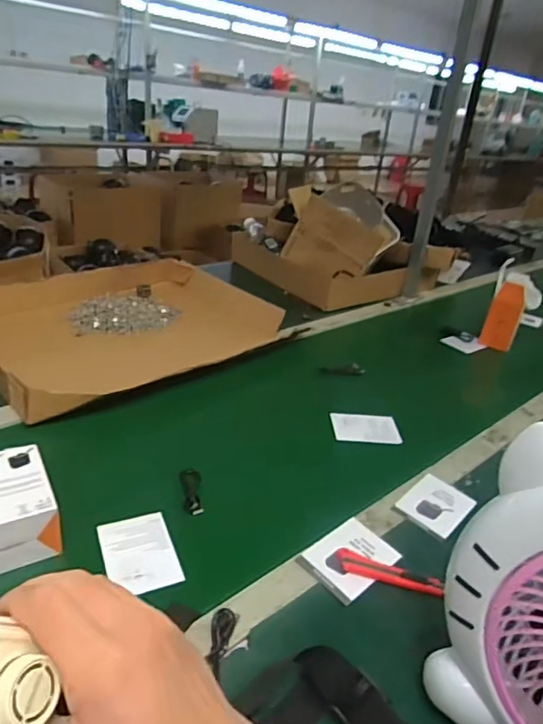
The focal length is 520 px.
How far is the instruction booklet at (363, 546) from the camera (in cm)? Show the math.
Endpoints: (321, 583), (376, 534)
Real size ≈ 7.9 cm
Apparent size = √((376 − 321)² + (583 − 534)²) = 74 px
Depth = focal length × real size / apparent size = 520 × 7.9 / 74 = 55.5 cm
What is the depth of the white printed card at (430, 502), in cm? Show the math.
Endpoints: (410, 488), (460, 524)
Real size ≈ 7.7 cm
Apparent size = √((460 − 410)² + (524 − 488)²) = 62 px
Depth = focal length × real size / apparent size = 520 × 7.7 / 62 = 64.6 cm
